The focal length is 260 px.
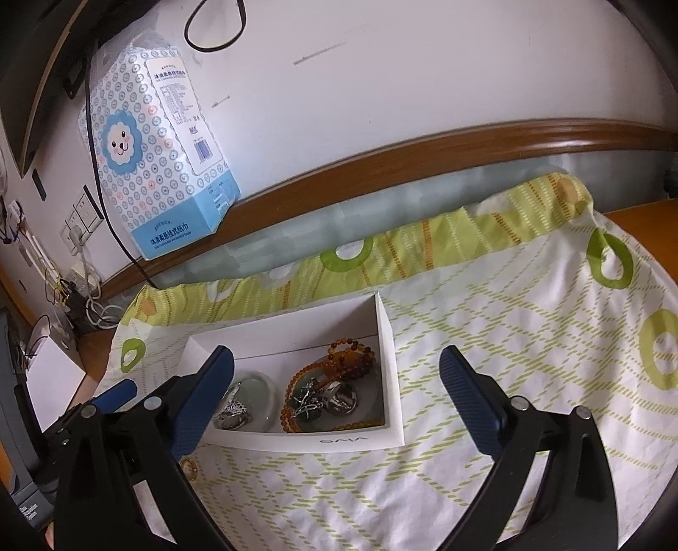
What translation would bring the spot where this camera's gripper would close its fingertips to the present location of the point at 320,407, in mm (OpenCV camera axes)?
(-12, 48, 26)

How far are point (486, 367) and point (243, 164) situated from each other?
32.3 cm

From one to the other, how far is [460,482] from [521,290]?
0.501 feet

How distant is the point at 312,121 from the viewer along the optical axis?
0.814ft

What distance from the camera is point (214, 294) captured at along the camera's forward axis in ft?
1.143

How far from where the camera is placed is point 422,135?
0.802 ft

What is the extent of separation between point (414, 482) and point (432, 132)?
31.2 centimetres

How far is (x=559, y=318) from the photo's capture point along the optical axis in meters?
0.142

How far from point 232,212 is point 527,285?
31.9 centimetres

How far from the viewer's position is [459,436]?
122 mm

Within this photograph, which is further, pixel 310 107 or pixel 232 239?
pixel 232 239

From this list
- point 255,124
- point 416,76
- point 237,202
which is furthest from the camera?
point 237,202

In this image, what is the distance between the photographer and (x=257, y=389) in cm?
19.9

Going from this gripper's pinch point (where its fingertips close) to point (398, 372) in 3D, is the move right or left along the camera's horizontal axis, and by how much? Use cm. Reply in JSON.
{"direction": "right", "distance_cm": 4.2}

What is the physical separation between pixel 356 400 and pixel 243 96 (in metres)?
0.320

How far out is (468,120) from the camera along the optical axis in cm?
22.4

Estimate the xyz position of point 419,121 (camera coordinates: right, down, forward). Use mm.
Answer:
(89, -169, 236)

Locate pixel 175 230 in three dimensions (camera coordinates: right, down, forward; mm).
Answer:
(-190, -56, 260)

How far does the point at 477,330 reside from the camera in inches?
6.73

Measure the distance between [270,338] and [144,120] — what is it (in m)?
0.255

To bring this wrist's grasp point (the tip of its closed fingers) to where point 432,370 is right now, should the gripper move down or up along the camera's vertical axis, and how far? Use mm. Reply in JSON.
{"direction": "down", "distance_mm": 27}

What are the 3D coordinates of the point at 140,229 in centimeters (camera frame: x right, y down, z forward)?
(-25.2, -6.2, 26.1)

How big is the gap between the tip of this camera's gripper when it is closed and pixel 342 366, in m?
0.044

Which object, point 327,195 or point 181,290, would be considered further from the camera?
point 181,290

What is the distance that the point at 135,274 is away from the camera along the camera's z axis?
0.376 meters

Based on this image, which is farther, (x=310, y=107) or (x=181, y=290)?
(x=181, y=290)

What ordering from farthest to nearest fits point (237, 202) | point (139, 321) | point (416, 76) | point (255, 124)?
point (139, 321), point (237, 202), point (255, 124), point (416, 76)
